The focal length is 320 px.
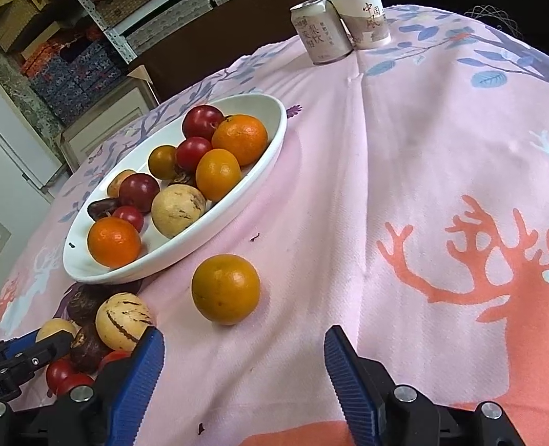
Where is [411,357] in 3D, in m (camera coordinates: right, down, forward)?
(0.057, 0.053, 0.113)

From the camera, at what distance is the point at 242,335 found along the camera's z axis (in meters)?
0.161

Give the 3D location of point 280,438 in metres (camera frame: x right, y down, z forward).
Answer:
(0.004, 0.089, 0.109)

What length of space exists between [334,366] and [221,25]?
4.142 feet

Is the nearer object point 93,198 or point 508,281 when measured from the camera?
point 508,281

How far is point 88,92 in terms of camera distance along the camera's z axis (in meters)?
1.302

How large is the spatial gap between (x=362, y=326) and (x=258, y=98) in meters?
0.251

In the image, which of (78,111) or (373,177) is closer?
(373,177)

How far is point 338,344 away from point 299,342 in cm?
3.8

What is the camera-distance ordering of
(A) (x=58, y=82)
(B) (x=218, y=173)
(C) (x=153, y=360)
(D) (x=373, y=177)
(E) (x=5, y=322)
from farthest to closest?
(A) (x=58, y=82) → (E) (x=5, y=322) → (B) (x=218, y=173) → (D) (x=373, y=177) → (C) (x=153, y=360)

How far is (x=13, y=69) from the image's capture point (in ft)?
3.662

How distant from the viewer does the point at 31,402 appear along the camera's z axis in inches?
7.45

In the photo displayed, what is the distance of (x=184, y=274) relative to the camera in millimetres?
215

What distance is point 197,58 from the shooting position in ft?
3.696

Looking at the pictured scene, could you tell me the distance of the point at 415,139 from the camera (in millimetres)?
198

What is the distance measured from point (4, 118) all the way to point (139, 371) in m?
1.738

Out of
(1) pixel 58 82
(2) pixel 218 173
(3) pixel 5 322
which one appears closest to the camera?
(2) pixel 218 173

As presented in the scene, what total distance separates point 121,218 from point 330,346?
22.6 centimetres

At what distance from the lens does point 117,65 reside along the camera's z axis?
1220mm

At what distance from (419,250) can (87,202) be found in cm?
35.5

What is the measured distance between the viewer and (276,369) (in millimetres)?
132

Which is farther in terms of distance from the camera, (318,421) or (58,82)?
(58,82)

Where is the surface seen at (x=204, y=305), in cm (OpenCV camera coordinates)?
(-3.6, 4.2, 15.5)
